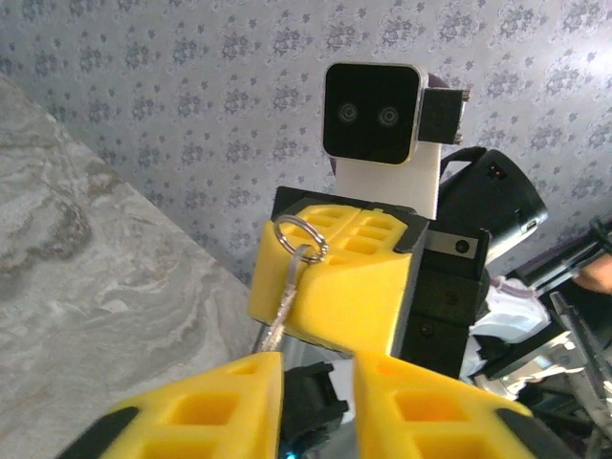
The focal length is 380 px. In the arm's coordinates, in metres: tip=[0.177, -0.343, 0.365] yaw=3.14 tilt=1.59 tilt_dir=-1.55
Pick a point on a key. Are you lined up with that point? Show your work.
Key: pixel (271, 341)
Where the gripper would land, going straight down: (311, 368)
Offset right in the image: about -0.014 m
Offset up in the image: about -0.003 m
Image right, in the arm's axes = (cos(yaw), sin(yaw)) = (cos(3.14), sin(3.14)) = (-1.000, 0.002)
Image up, in the arm's axes = (-sin(yaw), cos(yaw)) = (-0.002, -1.000)
Move = offset right * image right + offset up * image up = -0.014 * (-1.000, 0.002) + (-0.003) * (-0.002, -1.000) = (0.014, 0.003) m
Target = tip + move = (0.177, -0.343) + (0.014, 0.003) = (0.191, -0.340) m
Length of the move = sqrt(0.014^2 + 0.003^2) = 0.014 m
Lined up (within 0.02 m)? 0.014 < 0.02, so yes
